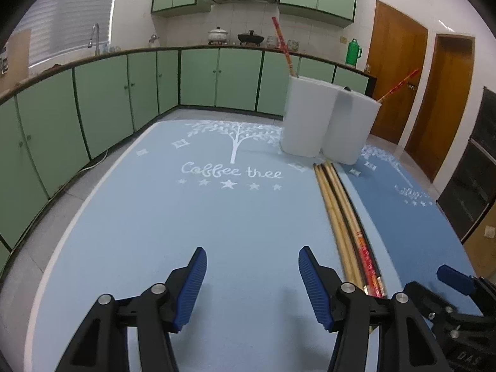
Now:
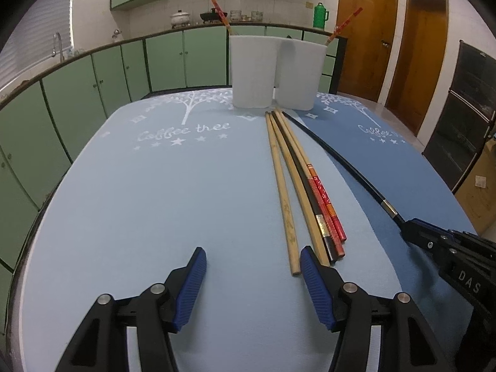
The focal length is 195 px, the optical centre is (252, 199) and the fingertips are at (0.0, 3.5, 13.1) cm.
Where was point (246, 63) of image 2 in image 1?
[304, 110]
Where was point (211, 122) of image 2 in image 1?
[262, 167]
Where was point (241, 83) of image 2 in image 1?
[294, 128]
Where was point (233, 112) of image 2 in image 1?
[282, 158]
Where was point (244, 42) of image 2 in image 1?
[305, 87]
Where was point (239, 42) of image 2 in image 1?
[300, 86]
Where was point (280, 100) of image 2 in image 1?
[326, 150]
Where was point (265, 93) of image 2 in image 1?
[315, 142]
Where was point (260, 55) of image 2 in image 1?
[319, 105]
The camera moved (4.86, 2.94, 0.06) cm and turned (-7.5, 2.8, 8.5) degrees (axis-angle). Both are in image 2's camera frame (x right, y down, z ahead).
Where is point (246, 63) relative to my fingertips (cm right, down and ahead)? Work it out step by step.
Match in image 1: (304, 110)
Lens distortion: too large to triangulate
Depth ≈ 23.1 cm
Right of the camera ≈ -0.9 cm
Down from the camera ≈ -19.6 cm
Offset = (right, down, depth) - fingertips = (-0.9, -19.6, 23.1) - (0.0, 3.5, 13.1) = (-0.9, -23.1, 10.0) cm
Would closing now pinch that exact spot? no
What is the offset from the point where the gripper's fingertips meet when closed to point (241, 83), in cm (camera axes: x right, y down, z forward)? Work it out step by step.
Match in image 1: (294, 128)
Lens distortion: too large to triangulate
Depth ≈ 25.8 cm
Right of the camera ≈ -1.6 cm
Down from the camera ≈ -17.7 cm
Offset = (right, down, depth) - fingertips = (-1.6, -17.7, 25.8) - (0.0, 3.5, 13.1) = (-1.6, -21.2, 12.7) cm
Would closing now pinch that exact spot? no
